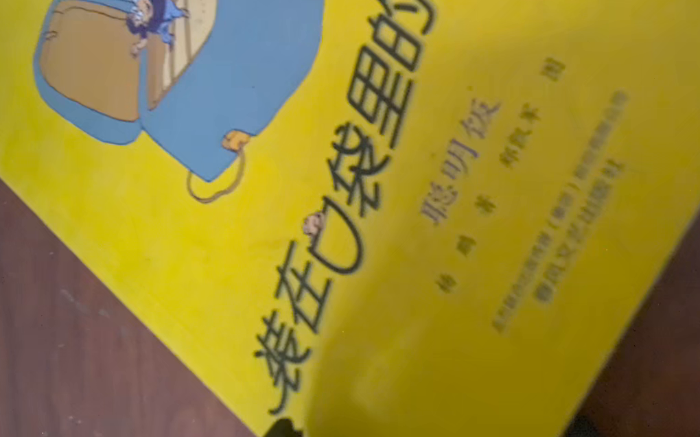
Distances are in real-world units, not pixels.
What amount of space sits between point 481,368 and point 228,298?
6.9 cm

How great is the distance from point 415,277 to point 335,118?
37 millimetres

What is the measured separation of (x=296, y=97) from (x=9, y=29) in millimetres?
126

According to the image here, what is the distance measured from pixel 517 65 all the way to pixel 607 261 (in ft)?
0.117

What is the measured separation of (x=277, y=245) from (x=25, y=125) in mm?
113

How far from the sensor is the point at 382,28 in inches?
3.71

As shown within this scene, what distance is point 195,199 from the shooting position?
13.4 centimetres

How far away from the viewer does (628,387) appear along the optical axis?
0.084 metres

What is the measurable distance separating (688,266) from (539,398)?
0.122 feet

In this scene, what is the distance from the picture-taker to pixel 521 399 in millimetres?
83

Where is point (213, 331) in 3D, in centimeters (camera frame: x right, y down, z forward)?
(-3.4, 2.7, 13.2)

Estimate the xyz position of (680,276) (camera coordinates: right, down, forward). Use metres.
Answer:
(0.064, 0.011, 0.079)

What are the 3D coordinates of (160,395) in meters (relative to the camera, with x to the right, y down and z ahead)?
(-0.052, 0.047, 0.150)

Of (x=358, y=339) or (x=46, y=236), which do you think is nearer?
(x=358, y=339)

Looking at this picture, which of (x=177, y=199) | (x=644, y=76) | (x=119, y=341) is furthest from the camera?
(x=119, y=341)

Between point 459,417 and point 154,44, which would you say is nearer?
point 459,417

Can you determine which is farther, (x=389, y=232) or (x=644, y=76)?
(x=389, y=232)

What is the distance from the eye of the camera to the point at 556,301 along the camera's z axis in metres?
0.078

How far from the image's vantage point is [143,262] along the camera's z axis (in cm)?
14.7

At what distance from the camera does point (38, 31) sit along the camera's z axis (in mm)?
170

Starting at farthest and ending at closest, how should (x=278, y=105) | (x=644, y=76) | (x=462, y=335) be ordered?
(x=278, y=105) > (x=462, y=335) > (x=644, y=76)

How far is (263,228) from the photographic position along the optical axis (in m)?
0.119

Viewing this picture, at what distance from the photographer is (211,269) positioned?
0.433 feet
